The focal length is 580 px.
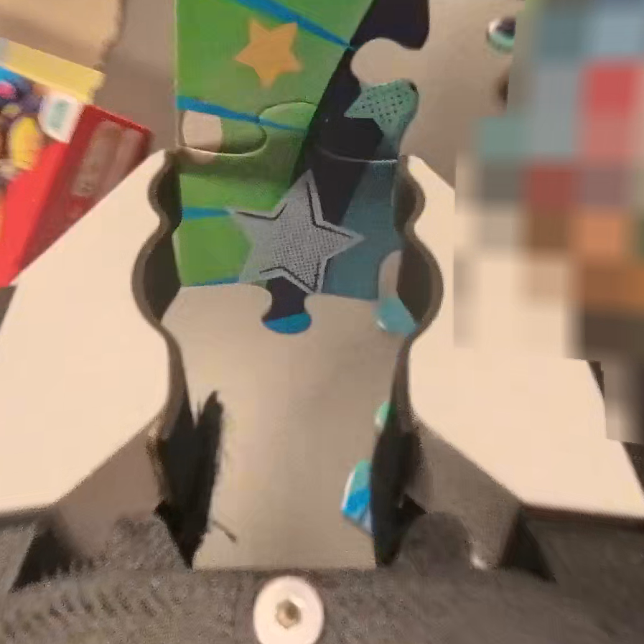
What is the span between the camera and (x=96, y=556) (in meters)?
0.07

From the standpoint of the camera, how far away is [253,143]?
0.14 m

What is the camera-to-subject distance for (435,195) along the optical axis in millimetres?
115

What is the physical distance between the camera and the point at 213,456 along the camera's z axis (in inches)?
8.61

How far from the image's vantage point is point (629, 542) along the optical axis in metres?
0.07

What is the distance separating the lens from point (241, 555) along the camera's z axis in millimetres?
217

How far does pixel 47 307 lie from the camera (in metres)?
0.09

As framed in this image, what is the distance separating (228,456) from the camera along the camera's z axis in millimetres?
216

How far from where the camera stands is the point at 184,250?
0.15 metres
